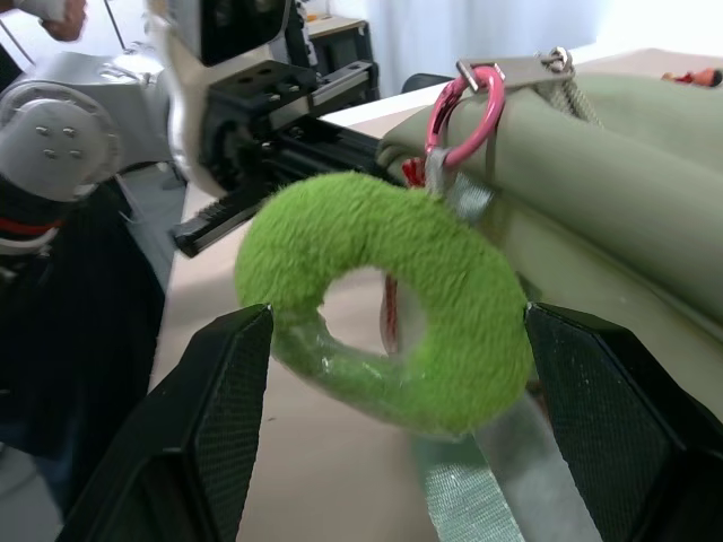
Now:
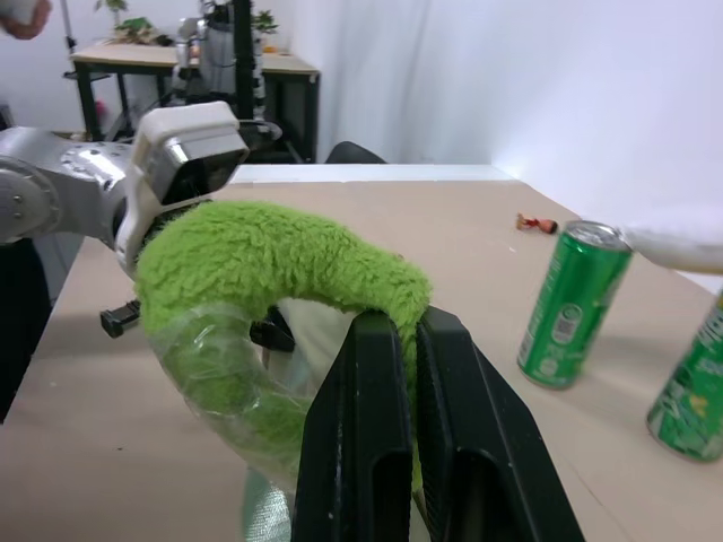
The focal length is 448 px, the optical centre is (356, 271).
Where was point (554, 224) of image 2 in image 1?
[715, 73]
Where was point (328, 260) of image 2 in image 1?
moved
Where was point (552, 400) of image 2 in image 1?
out of view
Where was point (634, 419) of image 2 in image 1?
out of view
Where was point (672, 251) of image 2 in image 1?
out of view
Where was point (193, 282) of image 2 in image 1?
moved
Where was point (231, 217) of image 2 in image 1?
moved
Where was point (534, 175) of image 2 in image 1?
[664, 30]
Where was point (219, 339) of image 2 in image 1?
moved
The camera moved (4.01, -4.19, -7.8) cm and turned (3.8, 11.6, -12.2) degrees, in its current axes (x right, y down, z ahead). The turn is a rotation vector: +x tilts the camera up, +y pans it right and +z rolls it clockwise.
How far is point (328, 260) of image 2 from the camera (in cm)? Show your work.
Same point in image 1: it moved, so can't triangulate
Depth ≈ 9.2 cm
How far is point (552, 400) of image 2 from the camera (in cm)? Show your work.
Same point in image 1: out of view, so can't triangulate
Depth ≈ 37.2 cm
